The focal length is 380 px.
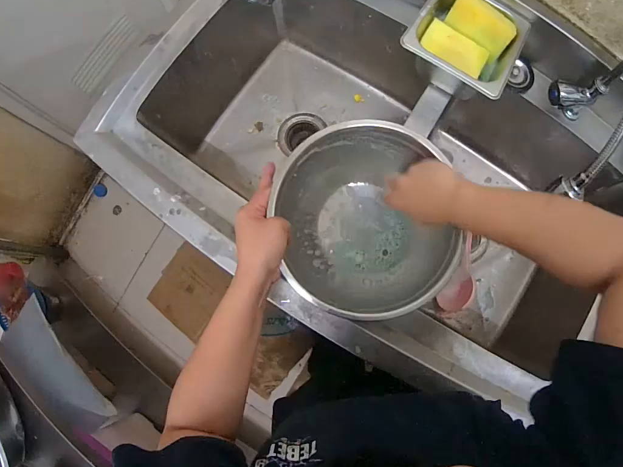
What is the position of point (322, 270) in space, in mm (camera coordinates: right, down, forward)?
(15, 50, 512)

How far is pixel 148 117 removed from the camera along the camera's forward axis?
23.98 inches

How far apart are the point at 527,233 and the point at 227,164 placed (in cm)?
68.9

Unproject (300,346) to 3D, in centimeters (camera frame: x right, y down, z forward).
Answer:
(-4.4, 41.8, 134.4)

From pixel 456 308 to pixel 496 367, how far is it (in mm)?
274

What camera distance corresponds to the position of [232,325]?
1.214 ft

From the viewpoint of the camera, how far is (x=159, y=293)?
4.381 ft

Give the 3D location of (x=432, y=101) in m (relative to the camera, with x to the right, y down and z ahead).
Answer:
(0.189, -0.205, 0.543)

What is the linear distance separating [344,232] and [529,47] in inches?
18.02

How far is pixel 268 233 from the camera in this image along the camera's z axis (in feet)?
1.314

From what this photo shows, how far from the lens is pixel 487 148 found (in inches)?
28.76

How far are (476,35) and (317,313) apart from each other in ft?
1.575

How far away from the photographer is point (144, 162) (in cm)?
55.5

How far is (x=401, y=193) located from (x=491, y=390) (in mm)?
341

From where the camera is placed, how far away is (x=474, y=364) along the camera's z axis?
50.0 cm

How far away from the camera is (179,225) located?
0.528 m

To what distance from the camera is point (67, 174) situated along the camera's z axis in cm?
119.4
